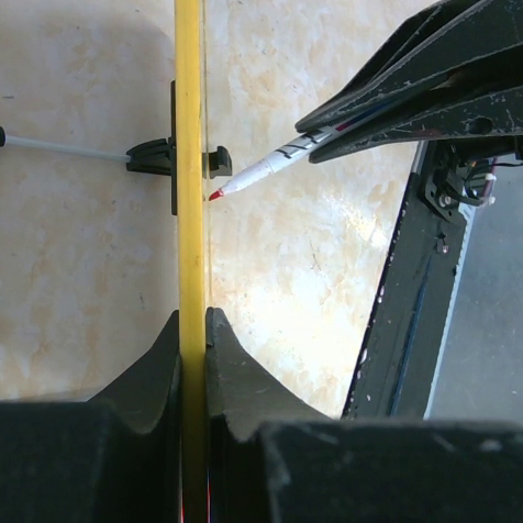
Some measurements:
In this picture, the marker is left of the gripper or right?

Right

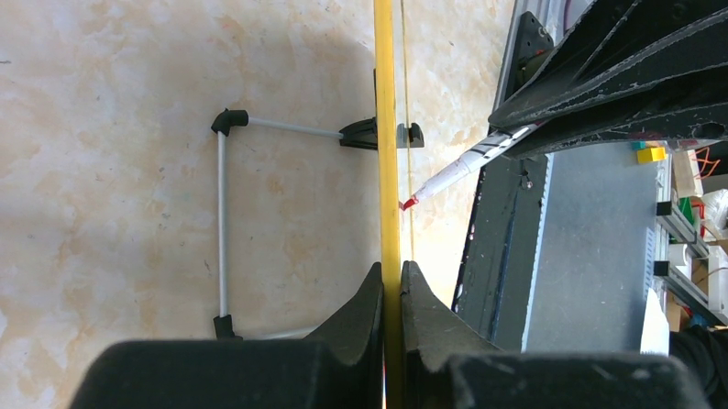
In this picture, the marker at (x=498, y=142) is left of the gripper or right?

Right

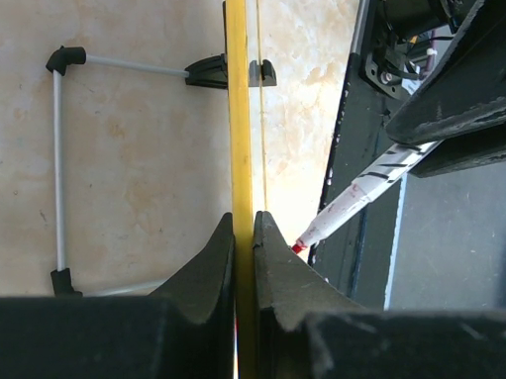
In this picture, the marker is left of the gripper or right?

Right

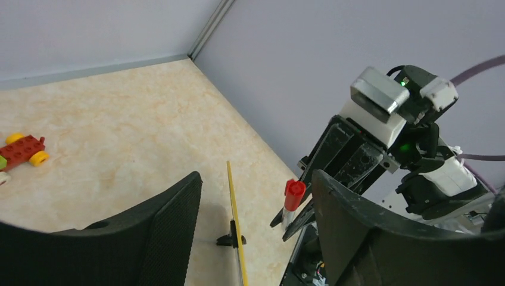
In this picture, the marker is left of the gripper or right?

Right

